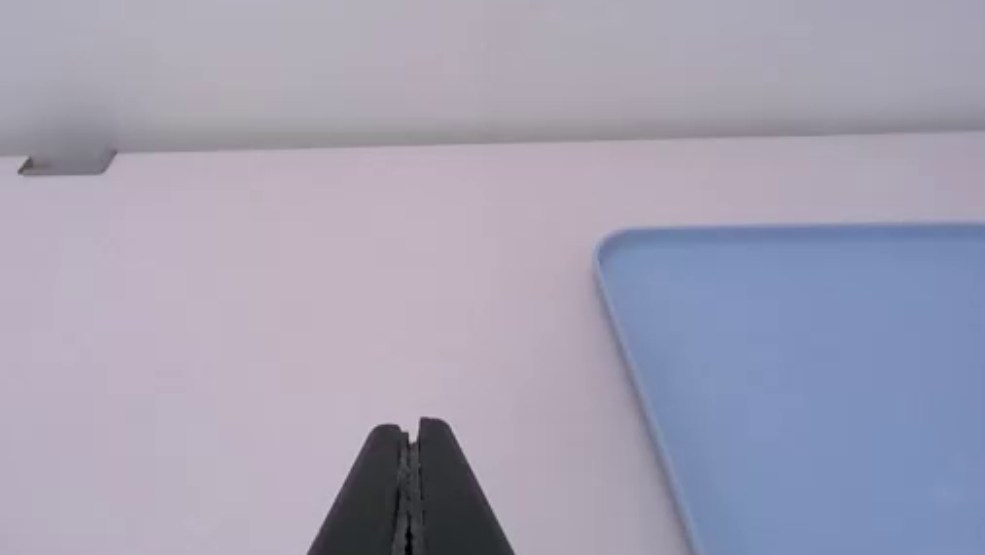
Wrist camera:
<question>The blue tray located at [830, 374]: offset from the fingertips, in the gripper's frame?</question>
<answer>Right by 201 millimetres / down by 167 millimetres / forward by 217 millimetres.</answer>
